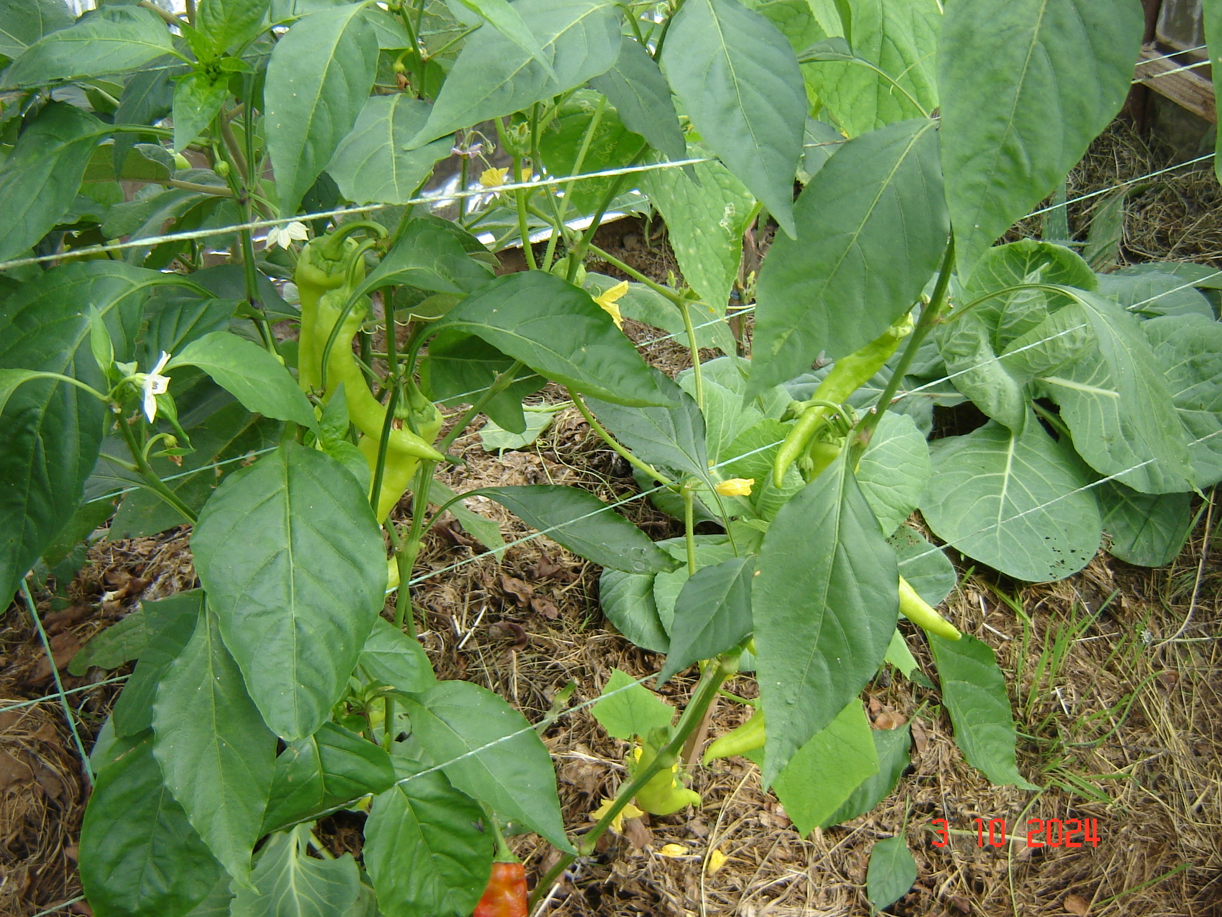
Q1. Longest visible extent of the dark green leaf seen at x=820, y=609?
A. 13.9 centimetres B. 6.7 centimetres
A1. A

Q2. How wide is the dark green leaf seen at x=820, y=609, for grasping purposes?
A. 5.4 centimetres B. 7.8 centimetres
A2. A

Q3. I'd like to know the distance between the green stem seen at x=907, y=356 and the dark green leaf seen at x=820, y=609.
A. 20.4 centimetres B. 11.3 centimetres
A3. B

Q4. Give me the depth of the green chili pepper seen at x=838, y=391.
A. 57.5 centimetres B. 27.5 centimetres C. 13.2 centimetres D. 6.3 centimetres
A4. A

